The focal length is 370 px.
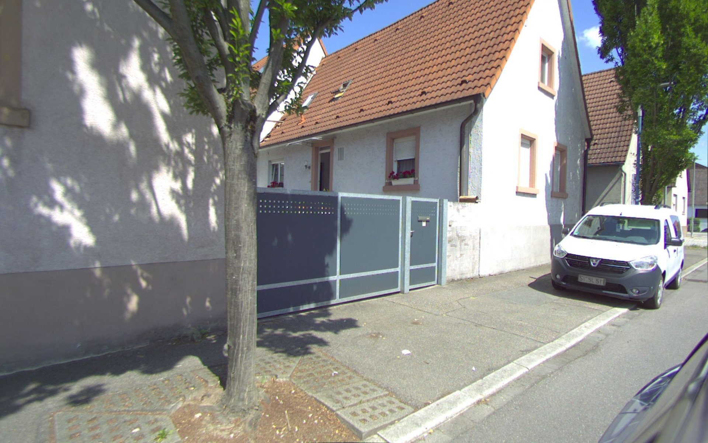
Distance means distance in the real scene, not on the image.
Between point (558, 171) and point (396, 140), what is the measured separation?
551cm

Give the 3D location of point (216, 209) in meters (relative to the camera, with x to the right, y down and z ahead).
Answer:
(-1.58, -0.09, 4.34)

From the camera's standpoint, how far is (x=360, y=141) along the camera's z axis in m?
11.4

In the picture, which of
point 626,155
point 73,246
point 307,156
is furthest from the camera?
point 626,155

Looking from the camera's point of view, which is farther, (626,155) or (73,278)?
(626,155)

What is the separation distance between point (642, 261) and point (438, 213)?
3.49 meters

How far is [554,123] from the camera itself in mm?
11017

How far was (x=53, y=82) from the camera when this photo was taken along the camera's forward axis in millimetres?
3292

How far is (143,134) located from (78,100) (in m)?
0.58

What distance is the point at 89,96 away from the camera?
3.48 m

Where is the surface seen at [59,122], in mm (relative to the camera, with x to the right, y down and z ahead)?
(-2636, -834, 3335)

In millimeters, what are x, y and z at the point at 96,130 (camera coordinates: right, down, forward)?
(-2421, -797, 3511)

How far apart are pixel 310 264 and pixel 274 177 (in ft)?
36.7

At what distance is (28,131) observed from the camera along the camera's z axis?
125 inches

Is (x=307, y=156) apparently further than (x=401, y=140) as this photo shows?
Yes

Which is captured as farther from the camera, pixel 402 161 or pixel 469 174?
pixel 402 161

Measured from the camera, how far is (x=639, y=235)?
6.91 metres

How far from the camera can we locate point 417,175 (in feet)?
31.7

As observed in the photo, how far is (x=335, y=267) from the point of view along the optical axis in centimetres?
566

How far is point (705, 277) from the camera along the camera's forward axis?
946cm

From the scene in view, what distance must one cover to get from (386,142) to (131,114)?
25.3ft

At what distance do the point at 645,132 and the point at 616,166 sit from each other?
6.91m

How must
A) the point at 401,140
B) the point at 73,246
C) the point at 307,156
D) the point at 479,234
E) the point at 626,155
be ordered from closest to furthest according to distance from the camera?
the point at 73,246
the point at 479,234
the point at 401,140
the point at 307,156
the point at 626,155
